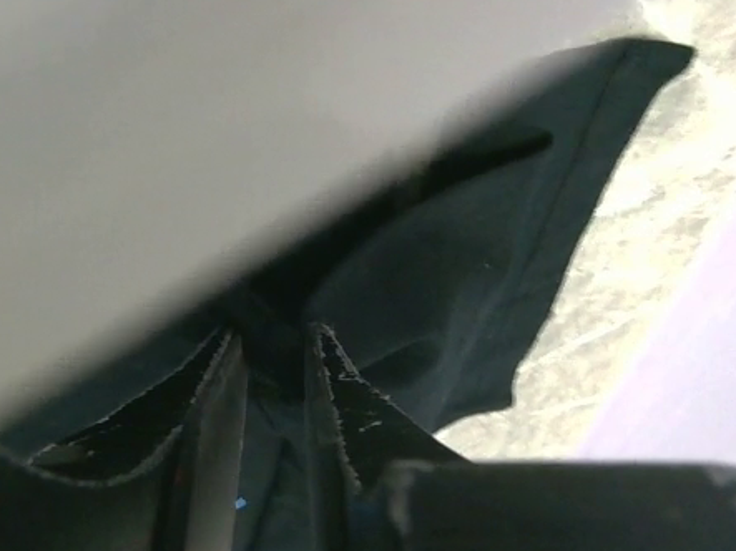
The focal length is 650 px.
Prompt: Tell me the distance from the viewpoint to the spot at [226, 460]. Report lengths in cm.
Response: 10.6 cm.

Prompt: Please give distance of the spot at [213, 166] from the spot at [507, 473]. Report lengths in cm.
Response: 13.2 cm.

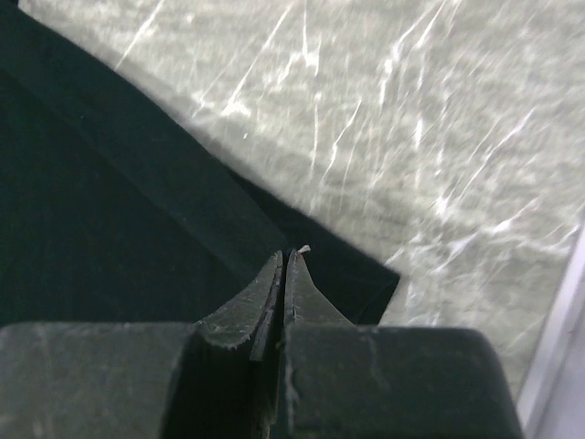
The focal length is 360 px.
Prompt: Tell me the distance from the viewpoint to the spot at [410, 187]. Report lengths in cm.
Response: 24.4 cm.

Prompt: Please give distance of the spot at [75, 319] from the spot at [351, 336]. Report lengths in cm.
Response: 32.9 cm.

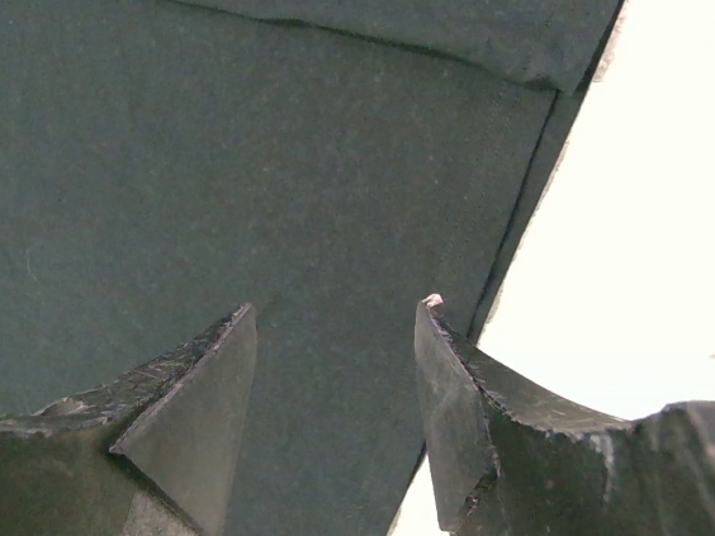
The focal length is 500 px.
Prompt: Tell me the distance from the viewpoint to the spot at [316, 299]. Report lengths in cm.
Response: 24.9 cm.

Prompt: Please give distance of the spot at [105, 404] from the spot at [463, 351]. Report lengths in cm.
Response: 6.8 cm.

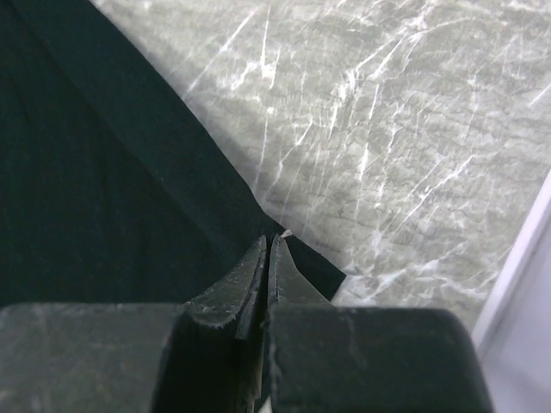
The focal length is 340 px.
Prompt: Tell me the distance from the viewpoint to the spot at [362, 37]. Report lengths in cm.
Response: 24.9 cm.

Prompt: Please give distance of the spot at [141, 206] from the spot at [94, 79]. Report lengths in cm.
Response: 11.2 cm.

